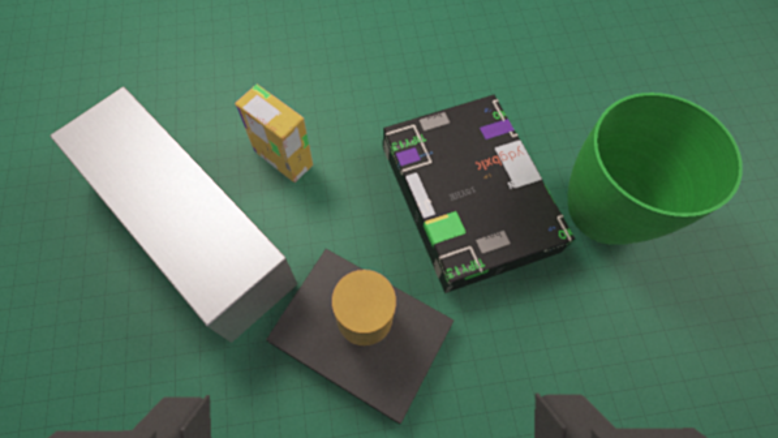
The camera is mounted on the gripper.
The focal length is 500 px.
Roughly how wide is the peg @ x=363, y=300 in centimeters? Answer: 4 cm
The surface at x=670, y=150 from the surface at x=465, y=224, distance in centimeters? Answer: 15 cm
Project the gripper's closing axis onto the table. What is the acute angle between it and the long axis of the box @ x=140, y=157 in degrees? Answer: 47°
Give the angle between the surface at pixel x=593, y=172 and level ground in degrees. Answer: 89°
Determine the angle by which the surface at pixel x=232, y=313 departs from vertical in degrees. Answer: 1°
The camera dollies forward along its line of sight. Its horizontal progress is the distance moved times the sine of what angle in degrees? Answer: 24°
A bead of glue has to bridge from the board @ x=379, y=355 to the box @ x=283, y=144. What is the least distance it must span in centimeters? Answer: 7 cm
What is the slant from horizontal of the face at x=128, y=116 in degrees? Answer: 0°
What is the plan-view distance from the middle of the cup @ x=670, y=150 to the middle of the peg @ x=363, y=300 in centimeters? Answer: 21 cm
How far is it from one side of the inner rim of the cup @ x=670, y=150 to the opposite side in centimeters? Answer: 8 cm
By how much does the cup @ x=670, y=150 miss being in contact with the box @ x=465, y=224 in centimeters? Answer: 1 cm
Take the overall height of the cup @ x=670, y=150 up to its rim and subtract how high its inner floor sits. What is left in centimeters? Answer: 8 cm
